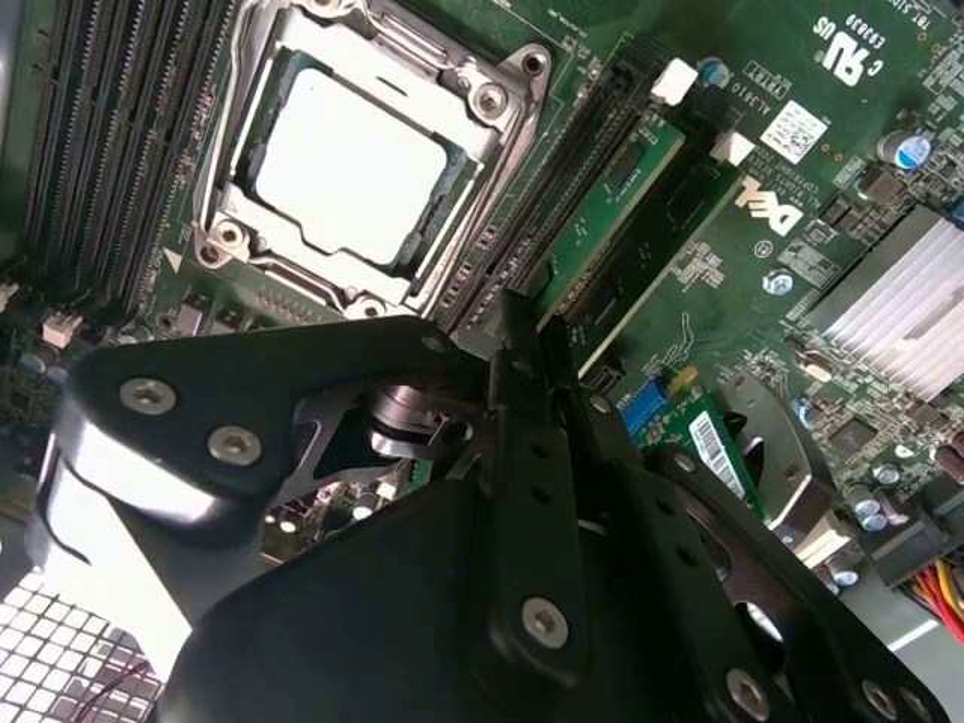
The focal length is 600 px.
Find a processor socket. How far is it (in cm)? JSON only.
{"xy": [369, 143], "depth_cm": 15.5}
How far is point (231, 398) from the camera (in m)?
0.08
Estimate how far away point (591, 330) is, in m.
0.16
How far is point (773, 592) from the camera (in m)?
0.10
